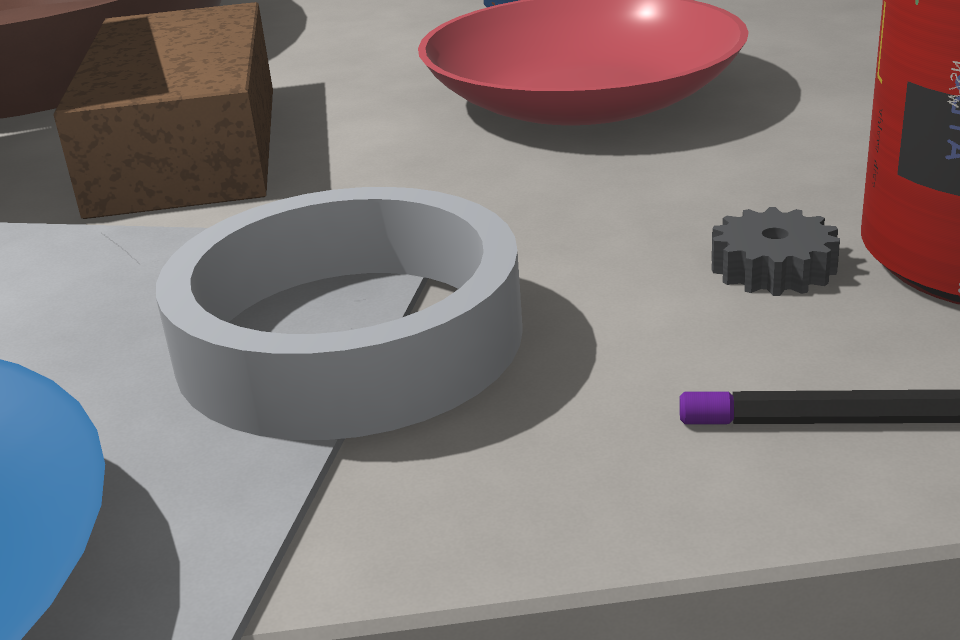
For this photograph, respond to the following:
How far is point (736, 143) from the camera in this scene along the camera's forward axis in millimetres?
425

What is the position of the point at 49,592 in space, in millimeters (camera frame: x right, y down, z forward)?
(-75, 48, 206)

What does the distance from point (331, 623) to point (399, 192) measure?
14.8 cm

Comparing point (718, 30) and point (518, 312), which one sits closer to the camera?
point (518, 312)

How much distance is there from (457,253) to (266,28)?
1.056 feet

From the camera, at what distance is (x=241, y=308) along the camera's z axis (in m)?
0.335

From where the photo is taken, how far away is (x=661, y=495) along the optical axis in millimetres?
255

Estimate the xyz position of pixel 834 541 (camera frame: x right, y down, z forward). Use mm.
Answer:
(72, 45, 238)

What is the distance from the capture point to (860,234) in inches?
13.98

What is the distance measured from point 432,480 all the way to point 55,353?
0.123 m

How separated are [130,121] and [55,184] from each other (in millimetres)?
64

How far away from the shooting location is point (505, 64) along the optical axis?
1.644 feet

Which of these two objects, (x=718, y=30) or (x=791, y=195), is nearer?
(x=791, y=195)

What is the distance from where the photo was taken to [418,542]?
24.7 cm

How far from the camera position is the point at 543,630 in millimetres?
232

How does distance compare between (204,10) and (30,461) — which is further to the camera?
(204,10)

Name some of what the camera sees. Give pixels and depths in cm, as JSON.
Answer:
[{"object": "bowl", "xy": [582, 56], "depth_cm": 50.8}, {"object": "gear", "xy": [775, 251], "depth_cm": 32.7}]

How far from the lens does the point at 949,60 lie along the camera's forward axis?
284 millimetres
